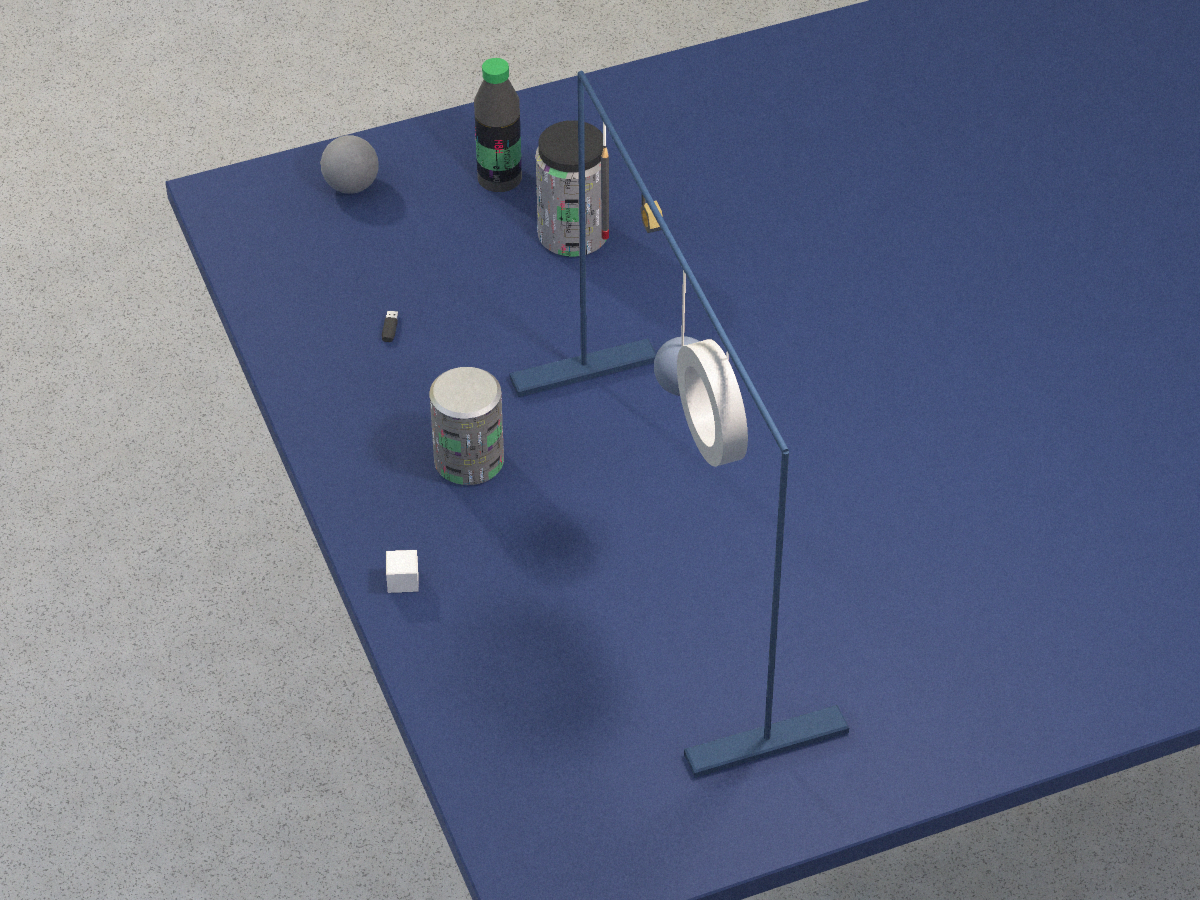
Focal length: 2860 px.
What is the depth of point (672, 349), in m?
2.698
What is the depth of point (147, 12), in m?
4.863
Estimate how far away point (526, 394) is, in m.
3.087
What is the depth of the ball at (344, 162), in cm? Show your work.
Physical span ≈ 6.5 cm
Endpoints: (324, 152), (375, 177)
Span in the image = √((375 - 324)² + (177 - 152)²) = 57 px
Distance from the camera = focal length · physical span / span in the image = 2860 · 6.5 / 57 = 326.1 cm
